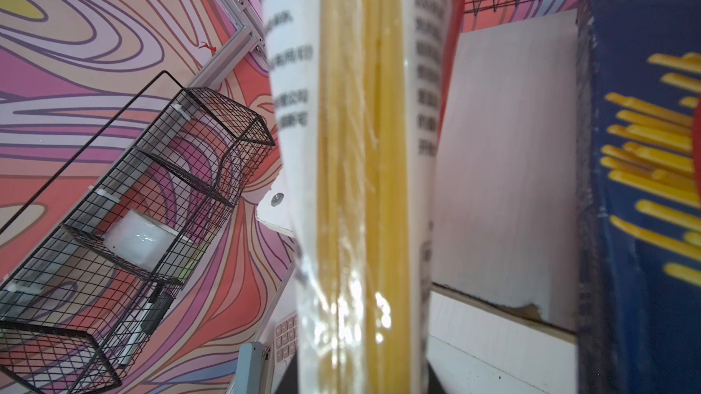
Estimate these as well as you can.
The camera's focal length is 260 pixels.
Relative to the end effector, the spaghetti box at (657,191) falls on the right.
